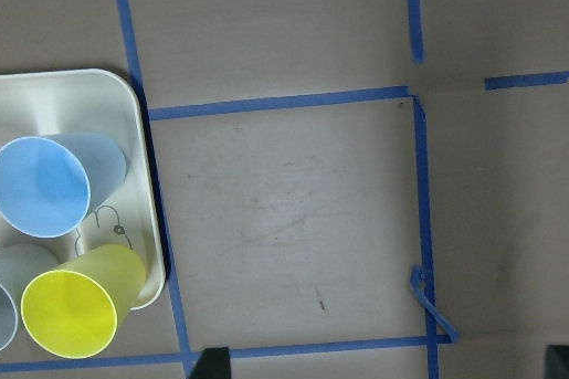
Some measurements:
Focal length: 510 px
Depth to the cup seen at x=52, y=179, please. I need it in cm.
=> 43.1
What's the horizontal offset of the cup seen at x=52, y=179 from the tool tip in this view in cm?
=> 26.5 left
Find how much the cup seen at x=52, y=179 is above or below the end effector axis, per the wrist camera. I need it in cm.
=> 1.9 up
